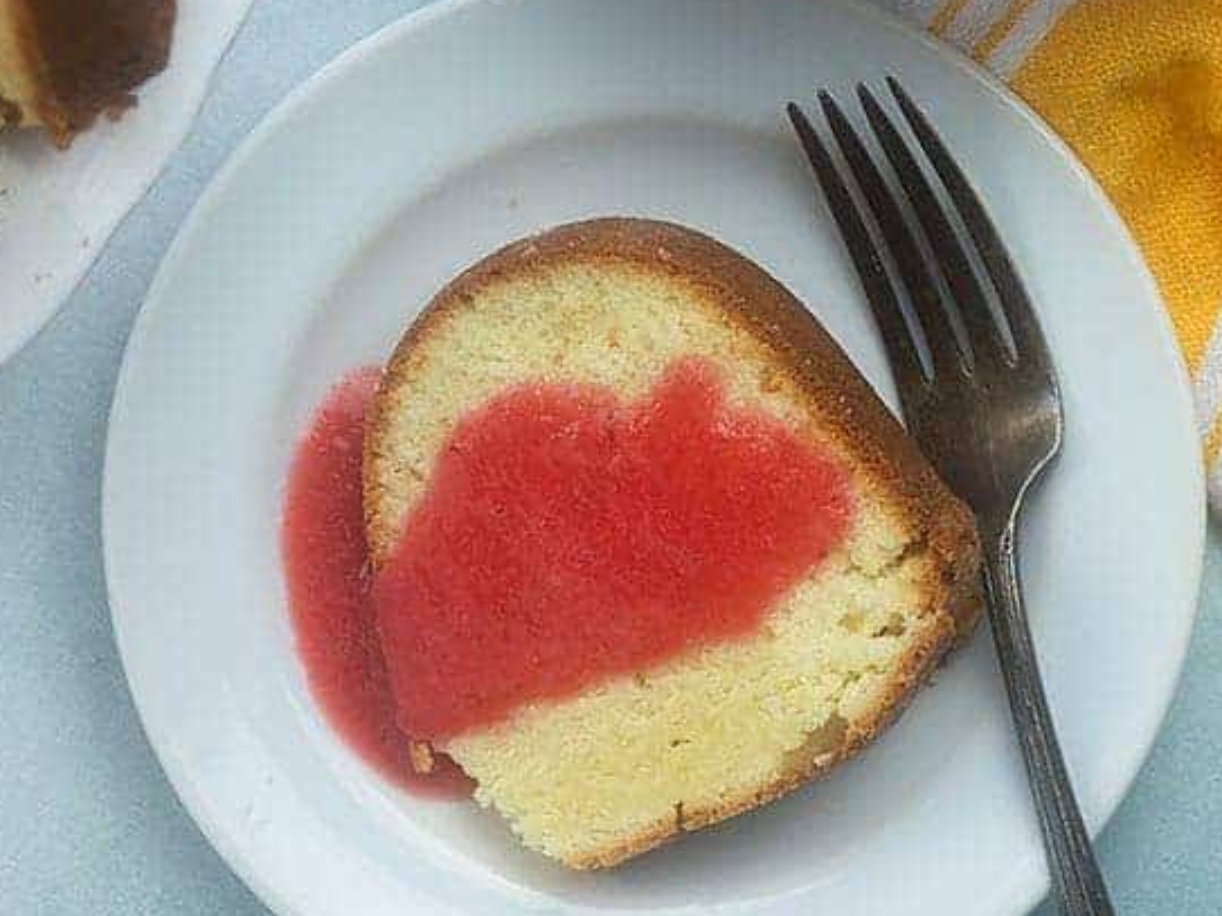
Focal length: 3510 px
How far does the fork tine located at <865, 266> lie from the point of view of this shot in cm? around 53.8 cm
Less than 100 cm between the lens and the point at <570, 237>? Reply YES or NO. YES
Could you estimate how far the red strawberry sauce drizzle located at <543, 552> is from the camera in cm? around 53.6 cm
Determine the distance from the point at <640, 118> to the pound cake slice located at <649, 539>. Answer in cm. around 6.5 cm
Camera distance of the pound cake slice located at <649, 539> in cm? around 53.4 cm
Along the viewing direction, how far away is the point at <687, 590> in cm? around 53.5 cm
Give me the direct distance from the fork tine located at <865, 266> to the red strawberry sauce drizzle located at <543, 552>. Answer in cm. around 6.6 cm
